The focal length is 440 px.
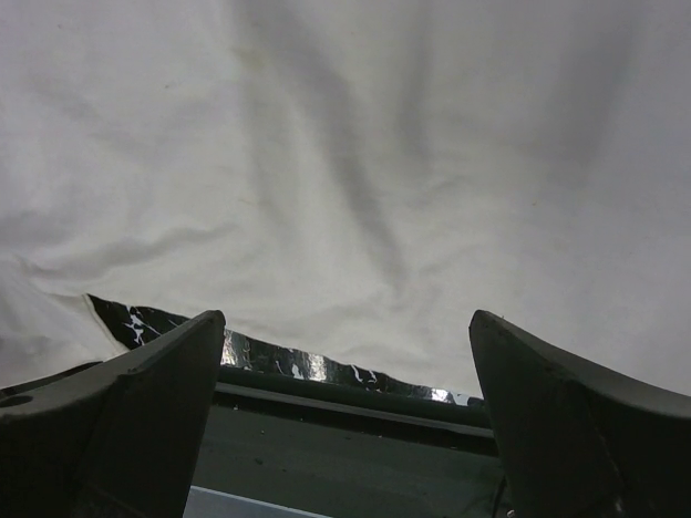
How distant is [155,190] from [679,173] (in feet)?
0.78

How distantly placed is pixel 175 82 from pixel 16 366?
1.003ft

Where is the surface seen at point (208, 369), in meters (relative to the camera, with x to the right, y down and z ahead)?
(-0.042, 0.034, 0.134)

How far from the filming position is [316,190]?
208 millimetres

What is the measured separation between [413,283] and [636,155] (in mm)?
111

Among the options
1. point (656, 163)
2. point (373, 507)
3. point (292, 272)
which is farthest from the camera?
point (373, 507)

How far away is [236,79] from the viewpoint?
189mm

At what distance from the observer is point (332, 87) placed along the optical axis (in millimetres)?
182

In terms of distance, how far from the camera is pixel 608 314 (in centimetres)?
20.8

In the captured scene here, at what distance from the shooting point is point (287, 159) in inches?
8.00

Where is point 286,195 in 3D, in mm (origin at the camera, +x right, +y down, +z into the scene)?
(-29, -31, 213)

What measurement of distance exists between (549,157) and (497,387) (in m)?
0.10

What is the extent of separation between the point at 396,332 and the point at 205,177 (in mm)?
131

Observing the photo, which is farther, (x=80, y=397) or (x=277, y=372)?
(x=277, y=372)

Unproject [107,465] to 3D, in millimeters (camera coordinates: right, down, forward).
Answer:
(-44, 38, 79)

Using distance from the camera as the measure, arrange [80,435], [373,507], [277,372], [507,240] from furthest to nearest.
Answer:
[373,507] → [277,372] → [507,240] → [80,435]

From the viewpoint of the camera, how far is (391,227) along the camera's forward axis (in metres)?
0.21

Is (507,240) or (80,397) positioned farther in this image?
(507,240)

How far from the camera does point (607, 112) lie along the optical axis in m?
0.16

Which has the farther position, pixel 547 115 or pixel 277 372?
pixel 277 372

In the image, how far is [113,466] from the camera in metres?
0.08

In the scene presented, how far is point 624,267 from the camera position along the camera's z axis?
0.19 metres

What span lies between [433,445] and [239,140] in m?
0.23
